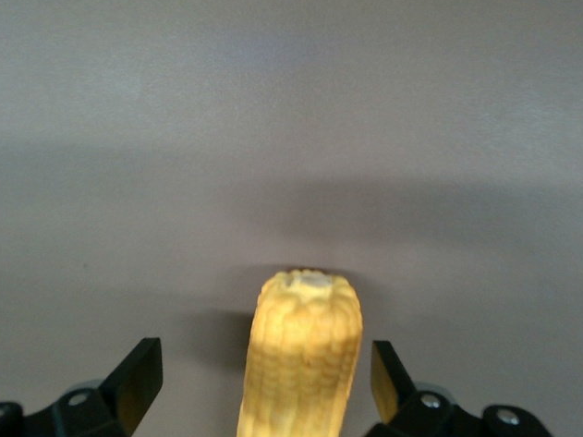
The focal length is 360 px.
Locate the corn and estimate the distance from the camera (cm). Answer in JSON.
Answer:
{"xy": [300, 360], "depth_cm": 14.2}

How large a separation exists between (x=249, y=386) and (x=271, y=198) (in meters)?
0.085

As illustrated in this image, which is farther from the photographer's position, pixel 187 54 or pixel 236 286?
pixel 236 286

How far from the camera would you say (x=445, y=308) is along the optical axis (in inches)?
6.99

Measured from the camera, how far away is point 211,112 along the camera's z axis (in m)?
0.165

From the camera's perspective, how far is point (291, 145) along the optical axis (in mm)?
165

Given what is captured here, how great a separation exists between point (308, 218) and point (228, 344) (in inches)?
3.14

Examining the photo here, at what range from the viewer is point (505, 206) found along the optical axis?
166mm

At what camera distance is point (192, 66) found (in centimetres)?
16.1

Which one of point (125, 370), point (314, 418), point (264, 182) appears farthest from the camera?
point (264, 182)

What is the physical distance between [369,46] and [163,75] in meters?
0.093

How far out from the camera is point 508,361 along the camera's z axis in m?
0.182

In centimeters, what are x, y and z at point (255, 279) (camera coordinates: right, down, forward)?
(-1.8, 3.1, 18.0)

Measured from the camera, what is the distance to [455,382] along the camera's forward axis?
0.186 meters

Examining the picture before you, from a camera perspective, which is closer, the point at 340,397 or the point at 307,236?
the point at 340,397

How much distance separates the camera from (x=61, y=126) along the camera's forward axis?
17.0 cm

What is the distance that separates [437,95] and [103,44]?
152 millimetres

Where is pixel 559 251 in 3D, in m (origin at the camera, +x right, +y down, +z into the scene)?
(0.128, 0.016, 0.169)
